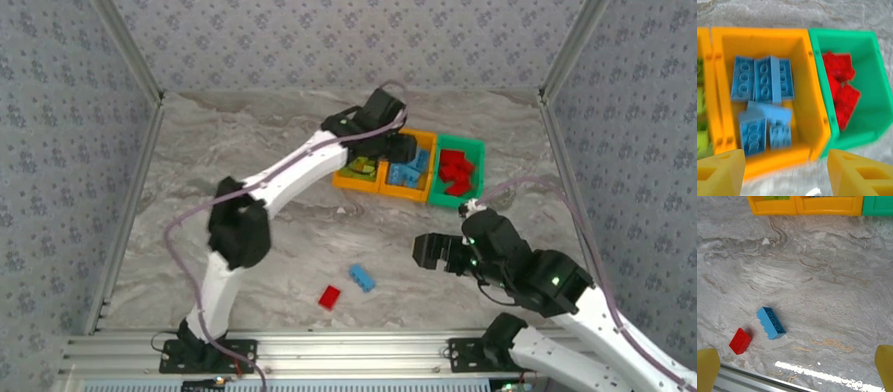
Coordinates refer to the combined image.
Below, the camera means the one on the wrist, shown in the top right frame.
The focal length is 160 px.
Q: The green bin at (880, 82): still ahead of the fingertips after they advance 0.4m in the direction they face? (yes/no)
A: No
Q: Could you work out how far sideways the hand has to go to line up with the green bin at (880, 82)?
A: 0.146m to the right
